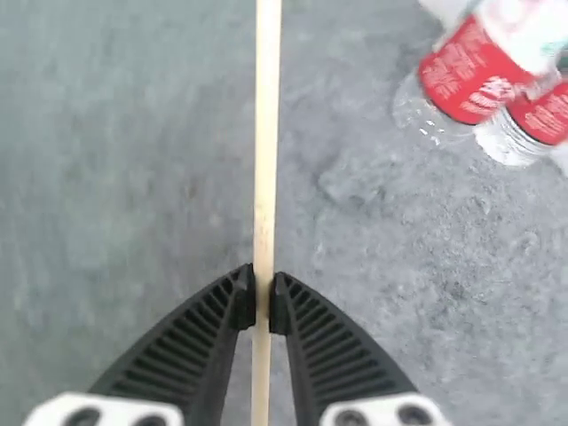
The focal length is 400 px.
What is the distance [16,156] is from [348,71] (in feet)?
0.701

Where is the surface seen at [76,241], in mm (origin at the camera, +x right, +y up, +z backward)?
(-94, -14, -186)

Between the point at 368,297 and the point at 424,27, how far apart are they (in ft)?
0.818

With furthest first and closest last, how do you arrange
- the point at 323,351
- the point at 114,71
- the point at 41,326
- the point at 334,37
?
the point at 334,37 > the point at 114,71 > the point at 41,326 > the point at 323,351

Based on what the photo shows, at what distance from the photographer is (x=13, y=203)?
0.184m

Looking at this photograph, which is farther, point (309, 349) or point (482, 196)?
point (482, 196)

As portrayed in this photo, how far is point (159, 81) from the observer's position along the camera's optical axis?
23.7 cm

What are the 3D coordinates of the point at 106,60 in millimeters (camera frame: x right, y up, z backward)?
(-100, 86, -232)

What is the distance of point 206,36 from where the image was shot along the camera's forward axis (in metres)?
0.263

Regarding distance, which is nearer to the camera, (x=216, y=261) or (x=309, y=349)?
(x=309, y=349)

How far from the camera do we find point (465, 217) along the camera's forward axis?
265 mm

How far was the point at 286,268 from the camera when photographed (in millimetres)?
211

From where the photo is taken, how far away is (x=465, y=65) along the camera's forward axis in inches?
9.32

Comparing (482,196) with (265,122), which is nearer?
(265,122)

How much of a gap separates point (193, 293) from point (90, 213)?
0.062 metres

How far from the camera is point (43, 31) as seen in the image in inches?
8.96

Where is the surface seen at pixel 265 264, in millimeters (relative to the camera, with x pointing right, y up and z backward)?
(-5, -18, -130)

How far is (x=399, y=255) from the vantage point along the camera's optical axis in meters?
0.236

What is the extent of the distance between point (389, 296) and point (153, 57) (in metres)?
0.196

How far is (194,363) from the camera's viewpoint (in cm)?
9.1

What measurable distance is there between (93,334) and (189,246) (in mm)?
56

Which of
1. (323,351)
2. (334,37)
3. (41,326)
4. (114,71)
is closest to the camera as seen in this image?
(323,351)

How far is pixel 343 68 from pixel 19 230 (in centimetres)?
22.5
